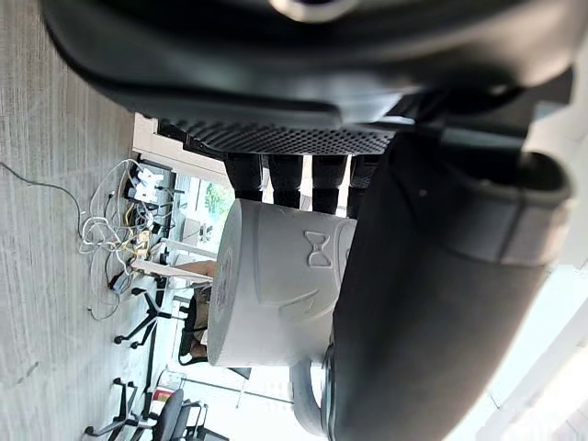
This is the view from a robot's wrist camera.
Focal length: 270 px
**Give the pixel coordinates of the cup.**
[276, 284]

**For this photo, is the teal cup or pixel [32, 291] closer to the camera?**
not visible

